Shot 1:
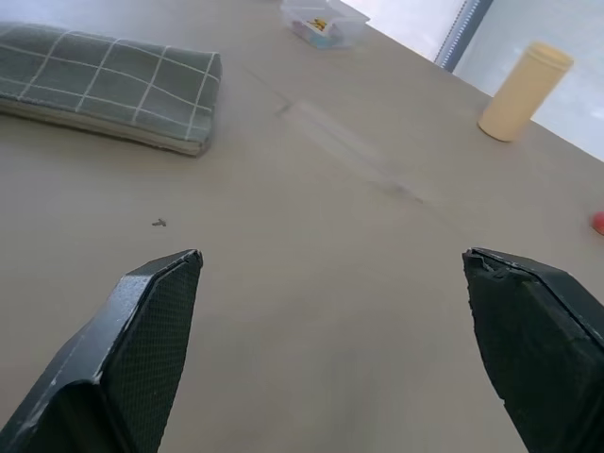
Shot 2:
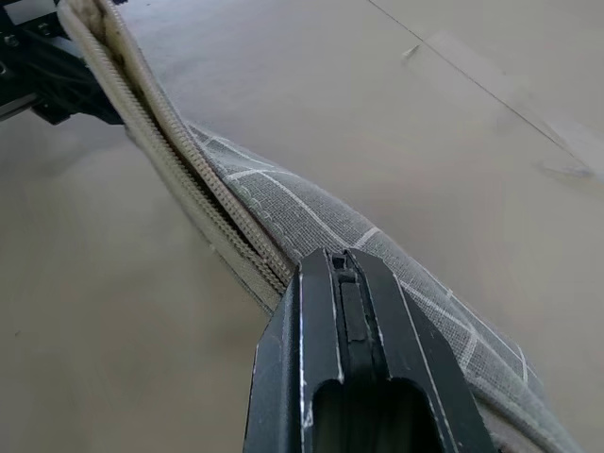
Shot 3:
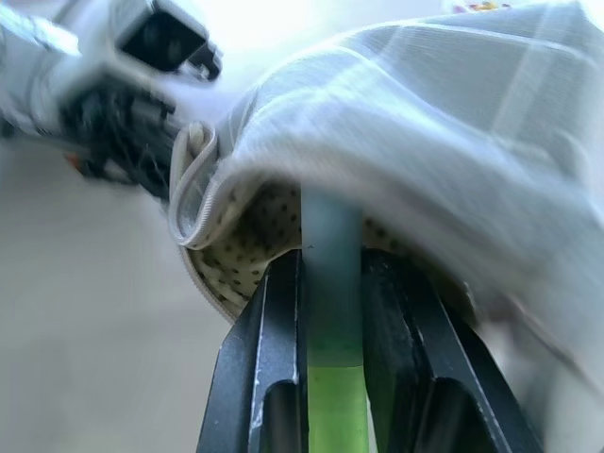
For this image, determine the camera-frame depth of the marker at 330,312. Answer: 8.5 cm.
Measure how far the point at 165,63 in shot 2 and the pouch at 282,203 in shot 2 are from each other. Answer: 22.0 cm.
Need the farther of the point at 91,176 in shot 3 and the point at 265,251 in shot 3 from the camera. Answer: The point at 91,176 in shot 3.
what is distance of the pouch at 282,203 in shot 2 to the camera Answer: 10.7 cm.
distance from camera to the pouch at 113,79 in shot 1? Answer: 30.6 cm.
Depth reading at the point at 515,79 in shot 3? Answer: 7.3 cm.
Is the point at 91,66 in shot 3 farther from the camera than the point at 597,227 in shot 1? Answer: No.
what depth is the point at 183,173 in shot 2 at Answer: 10.0 cm.
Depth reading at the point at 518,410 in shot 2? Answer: 9.4 cm.
